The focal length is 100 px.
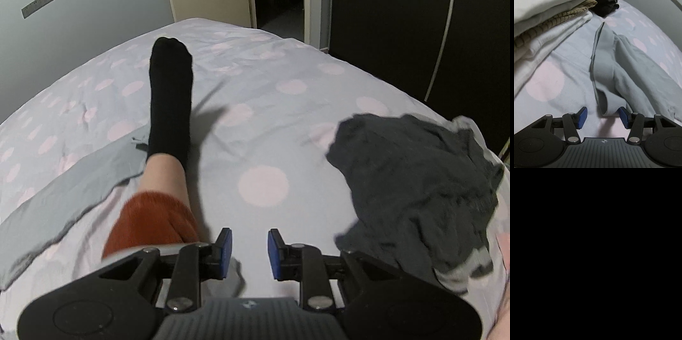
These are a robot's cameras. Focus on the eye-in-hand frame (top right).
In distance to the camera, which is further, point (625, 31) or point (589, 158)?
point (625, 31)

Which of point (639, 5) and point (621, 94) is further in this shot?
point (639, 5)

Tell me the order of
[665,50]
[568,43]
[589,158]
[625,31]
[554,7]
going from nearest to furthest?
[589,158]
[554,7]
[568,43]
[625,31]
[665,50]

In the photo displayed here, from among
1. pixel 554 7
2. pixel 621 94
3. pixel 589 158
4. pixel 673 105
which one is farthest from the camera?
pixel 673 105

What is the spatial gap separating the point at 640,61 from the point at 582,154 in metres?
0.297

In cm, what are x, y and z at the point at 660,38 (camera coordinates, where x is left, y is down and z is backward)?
(-42.5, -32.1, -57.3)

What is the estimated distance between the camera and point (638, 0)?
117.0 centimetres

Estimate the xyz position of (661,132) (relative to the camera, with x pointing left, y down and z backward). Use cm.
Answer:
(-4.6, 3.5, -5.9)

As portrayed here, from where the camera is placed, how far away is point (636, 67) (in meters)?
0.208

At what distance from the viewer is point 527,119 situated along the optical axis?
0.380 ft

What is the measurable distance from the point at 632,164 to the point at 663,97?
0.296 metres

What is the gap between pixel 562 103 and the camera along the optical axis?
15.0cm

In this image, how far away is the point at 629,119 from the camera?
0.330ft

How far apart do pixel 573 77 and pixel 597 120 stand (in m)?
0.083

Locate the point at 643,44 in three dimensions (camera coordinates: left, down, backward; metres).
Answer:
(-0.180, -0.159, -0.364)

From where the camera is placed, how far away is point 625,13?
47.6cm

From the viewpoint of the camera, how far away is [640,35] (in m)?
0.402

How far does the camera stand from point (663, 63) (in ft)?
1.245

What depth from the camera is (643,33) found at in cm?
43.4

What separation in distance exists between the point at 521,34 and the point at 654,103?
0.811 ft

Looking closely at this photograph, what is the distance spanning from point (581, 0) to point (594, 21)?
12.1 cm
